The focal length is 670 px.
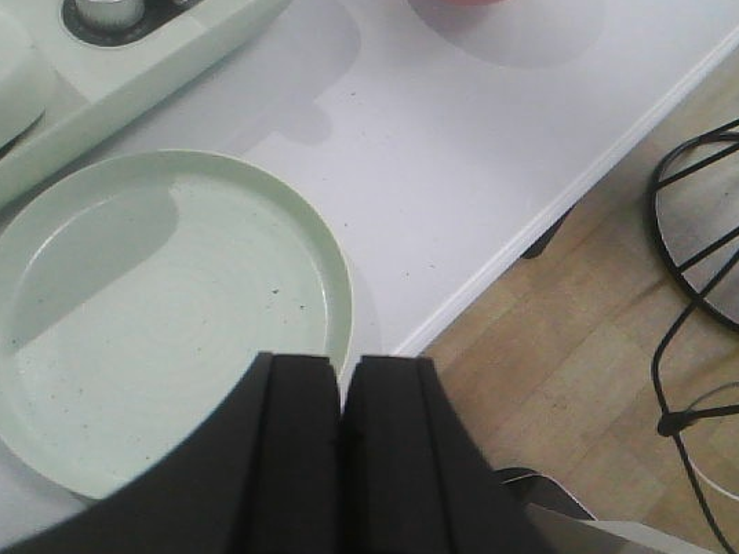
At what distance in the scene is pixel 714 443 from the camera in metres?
1.23

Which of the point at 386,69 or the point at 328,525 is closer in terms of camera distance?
the point at 328,525

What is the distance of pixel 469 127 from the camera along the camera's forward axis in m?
0.43

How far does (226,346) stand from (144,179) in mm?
107

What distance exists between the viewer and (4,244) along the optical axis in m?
0.33

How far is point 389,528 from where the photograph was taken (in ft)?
0.24

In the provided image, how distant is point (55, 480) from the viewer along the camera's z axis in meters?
0.29

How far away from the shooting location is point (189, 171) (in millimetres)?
374

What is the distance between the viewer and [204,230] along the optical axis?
368mm

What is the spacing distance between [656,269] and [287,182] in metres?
1.17

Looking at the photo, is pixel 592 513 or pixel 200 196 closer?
pixel 200 196

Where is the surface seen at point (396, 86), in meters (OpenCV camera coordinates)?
(0.017, -0.124, 0.436)

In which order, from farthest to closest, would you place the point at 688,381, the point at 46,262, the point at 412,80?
the point at 688,381 → the point at 412,80 → the point at 46,262

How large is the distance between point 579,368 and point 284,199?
1.00 meters

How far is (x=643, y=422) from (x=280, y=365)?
1.25 m

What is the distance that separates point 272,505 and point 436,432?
2.6 centimetres

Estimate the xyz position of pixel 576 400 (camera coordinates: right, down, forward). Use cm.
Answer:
(36.7, 21.8, 122.8)

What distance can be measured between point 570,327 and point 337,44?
96.4cm

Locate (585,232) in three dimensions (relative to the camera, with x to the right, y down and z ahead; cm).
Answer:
(43.4, -9.1, 138.2)

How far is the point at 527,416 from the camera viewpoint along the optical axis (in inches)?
47.37

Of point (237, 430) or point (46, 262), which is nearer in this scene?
point (237, 430)

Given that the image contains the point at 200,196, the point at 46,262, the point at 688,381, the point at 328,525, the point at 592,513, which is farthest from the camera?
the point at 688,381

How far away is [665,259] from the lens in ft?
4.47
